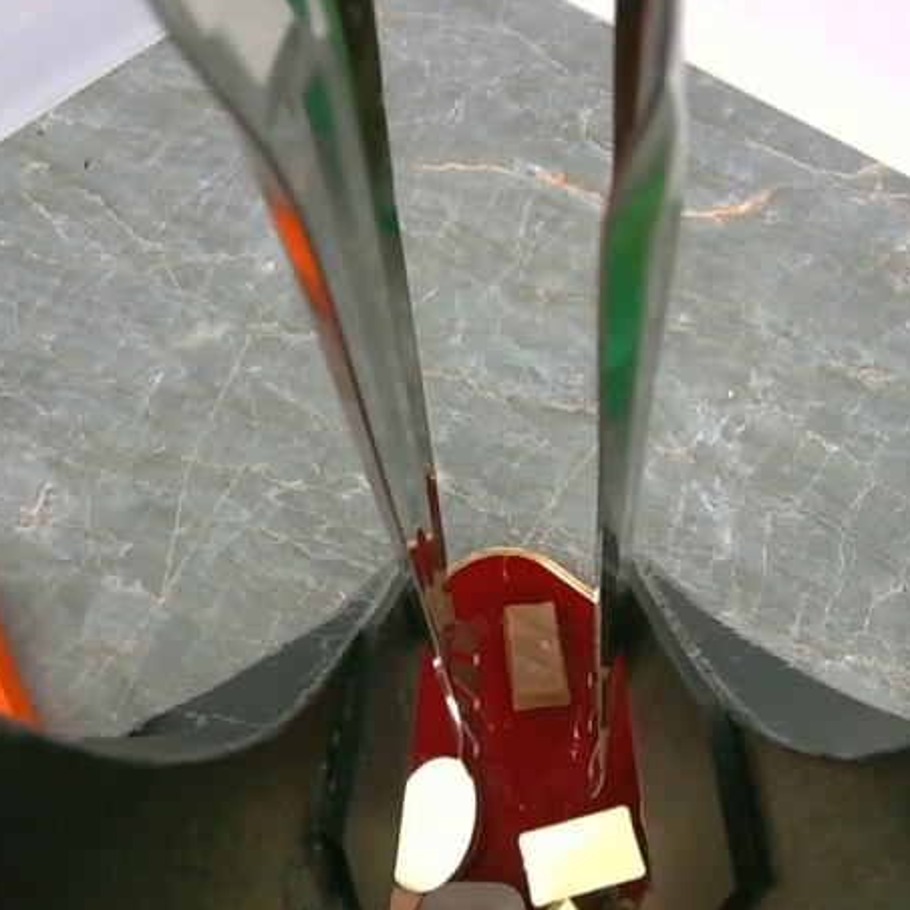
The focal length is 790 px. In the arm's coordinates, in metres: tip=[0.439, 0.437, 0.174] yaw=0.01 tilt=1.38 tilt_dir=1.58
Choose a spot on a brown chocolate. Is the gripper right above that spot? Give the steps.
Brown chocolate: pixel (532, 645)
Going straight down, the gripper lands at: (525, 726)
Offset right in the picture: about 0.002 m
Offset up in the picture: about 0.025 m
Picture right, in the arm's axes = (cos(yaw), sin(yaw)) = (cos(0.01), sin(0.01)) = (1.000, 0.010)
Picture up, in the arm's axes = (-sin(yaw), cos(yaw)) = (-0.010, 1.000)
Move = offset right * picture right + offset up * picture up = 0.002 * (1.000, 0.010) + 0.025 * (-0.010, 1.000) = (0.002, 0.025) m
Goal = tip + move = (0.439, 0.437) + (0.002, 0.025) = (0.441, 0.462) m
Distance to move = sqrt(0.002^2 + 0.025^2) = 0.025 m
Lined up (within 0.02 m)? 0.025 >= 0.02, so no
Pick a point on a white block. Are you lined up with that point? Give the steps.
White block: pixel (586, 854)
Going straight down, the gripper lands at: (525, 726)
Offset right in the picture: about 0.020 m
Offset up in the picture: about -0.042 m
Picture right, in the arm's axes = (cos(yaw), sin(yaw)) = (cos(0.01), sin(0.01)) = (1.000, 0.010)
Picture up, in the arm's axes = (-sin(yaw), cos(yaw)) = (-0.010, 1.000)
Move = offset right * picture right + offset up * picture up = 0.020 * (1.000, 0.010) + (-0.042) * (-0.010, 1.000) = (0.020, -0.042) m
Goal = tip + move = (0.439, 0.437) + (0.020, -0.042) = (0.459, 0.395) m
Distance to move = sqrt(0.020^2 + (-0.042)^2) = 0.047 m
Lined up (within 0.02 m)? 0.047 >= 0.02, so no
